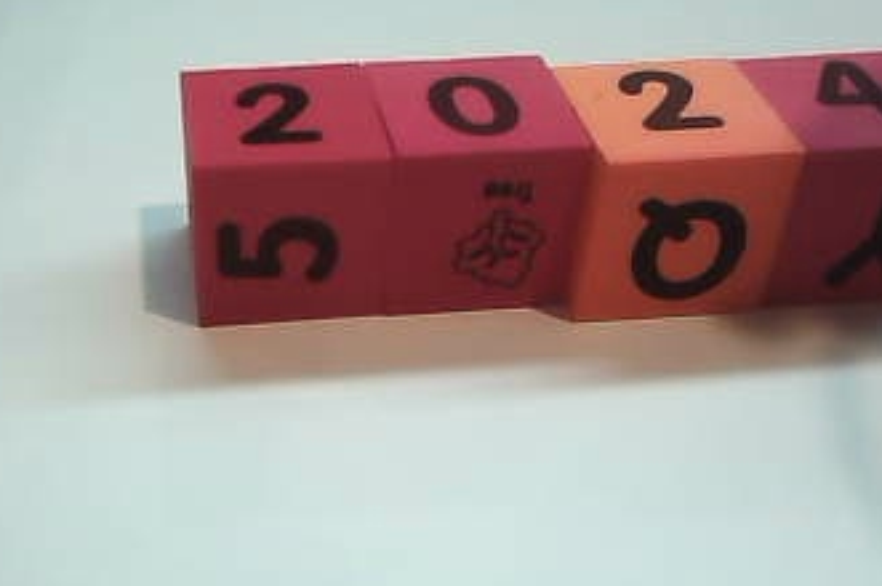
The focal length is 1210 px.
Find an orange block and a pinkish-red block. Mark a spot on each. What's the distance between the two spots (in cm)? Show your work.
Orange block: pixel (699, 161), depth ≈ 29.8 cm
Pinkish-red block: pixel (291, 158), depth ≈ 29.6 cm
Offset in the image plane ≈ 10.0 cm
Depth offset = 29.8 − 29.6 = 0.2 cm
Distance = √(offset in the image plane² + depth offset²) = √(10.0² + 0.2²) = 10.0 cm
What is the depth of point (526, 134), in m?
0.31
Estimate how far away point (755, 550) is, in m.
0.26
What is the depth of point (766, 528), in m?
0.27
